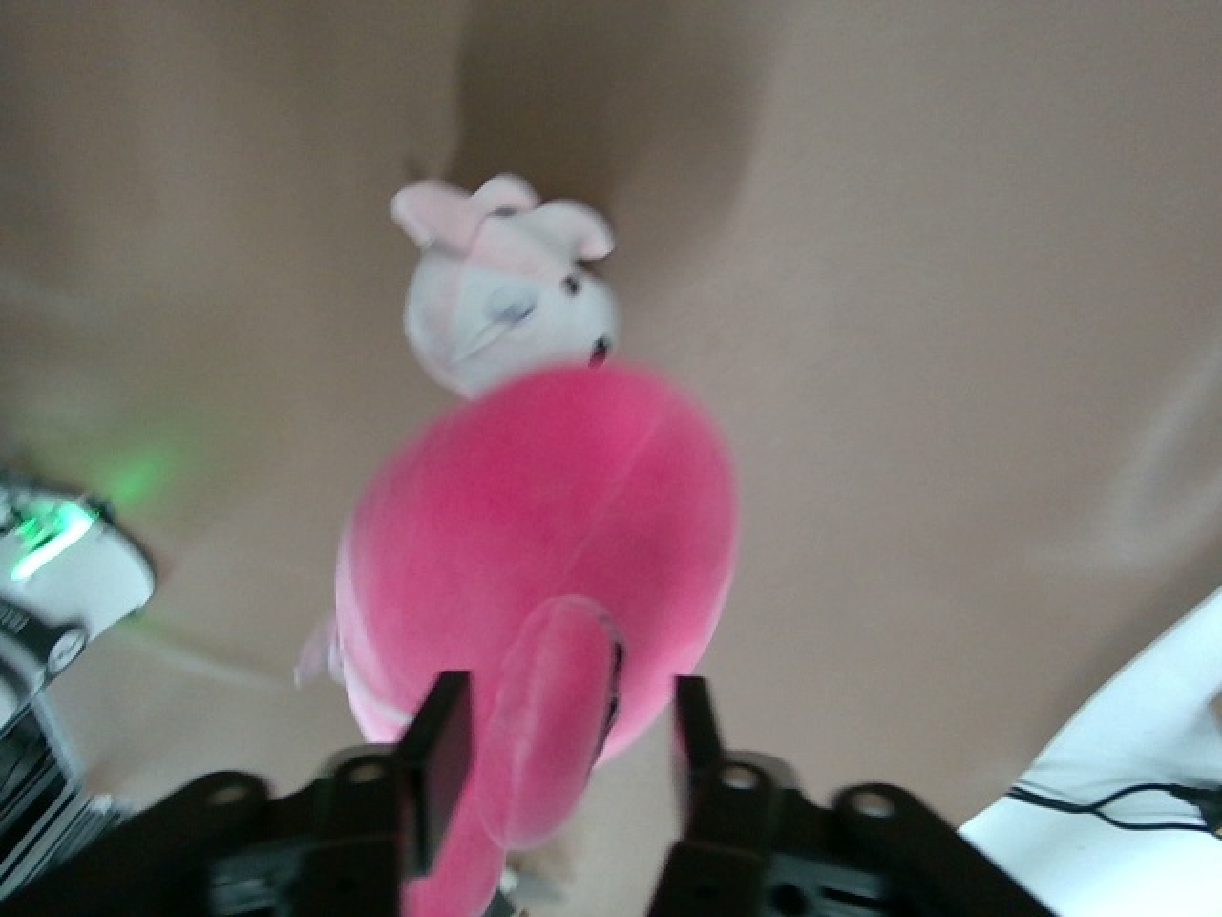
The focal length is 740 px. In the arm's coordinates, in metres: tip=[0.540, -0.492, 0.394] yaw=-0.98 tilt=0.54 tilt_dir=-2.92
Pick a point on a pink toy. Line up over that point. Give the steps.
Pink toy: pixel (541, 545)
Where the gripper would land: (591, 674)
Offset right in the picture ≈ -0.021 m
Offset up in the picture ≈ 0.013 m
Picture right, in the arm's axes = (cos(yaw), sin(yaw)) = (cos(-0.98), sin(-0.98)) = (0.557, -0.830)
Picture up, in the arm's axes = (-sin(yaw), cos(yaw)) = (0.830, 0.557)
Move = offset right · picture right + offset up · picture up = -0.021 · (0.557, -0.830) + 0.013 · (0.830, 0.557) = (-0.001, 0.025) m
Goal = tip + move = (0.540, -0.492) + (-0.001, 0.025) = (0.539, -0.467) m
Distance to move = √((-0.001)² + 0.025²) = 0.025 m
Lined up before moving (within 0.02 m)? 0.025 ≥ 0.02, so no
